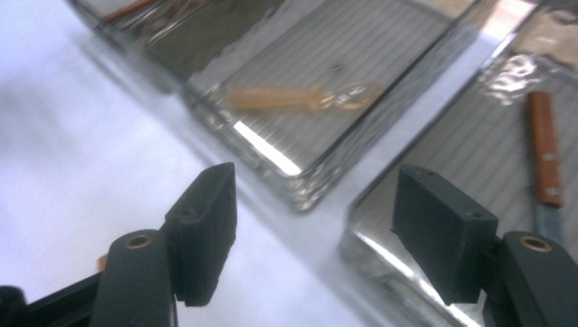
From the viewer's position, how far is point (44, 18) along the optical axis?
35.3 centimetres

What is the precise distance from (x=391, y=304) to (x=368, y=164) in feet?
0.334

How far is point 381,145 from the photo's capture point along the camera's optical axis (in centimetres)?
24.3

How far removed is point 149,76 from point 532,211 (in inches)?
13.16

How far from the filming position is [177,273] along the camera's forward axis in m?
0.070

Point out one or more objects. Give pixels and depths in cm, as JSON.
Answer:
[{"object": "knife", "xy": [544, 160], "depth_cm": 21.0}]

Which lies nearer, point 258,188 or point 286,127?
point 258,188

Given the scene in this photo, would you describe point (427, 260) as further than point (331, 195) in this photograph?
No

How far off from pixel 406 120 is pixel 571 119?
132 millimetres

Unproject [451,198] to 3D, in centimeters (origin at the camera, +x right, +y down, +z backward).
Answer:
(4.2, 0.9, -7.6)

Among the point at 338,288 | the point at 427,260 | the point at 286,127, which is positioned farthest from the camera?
the point at 286,127

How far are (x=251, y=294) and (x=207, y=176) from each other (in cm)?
14.1

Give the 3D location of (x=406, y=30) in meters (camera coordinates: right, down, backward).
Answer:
(0.118, -0.133, -0.295)

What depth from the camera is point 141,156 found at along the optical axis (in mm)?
259

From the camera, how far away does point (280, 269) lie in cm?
20.9

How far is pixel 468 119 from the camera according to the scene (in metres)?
0.246

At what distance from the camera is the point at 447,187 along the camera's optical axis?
0.081m

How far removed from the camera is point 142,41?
31.9 cm
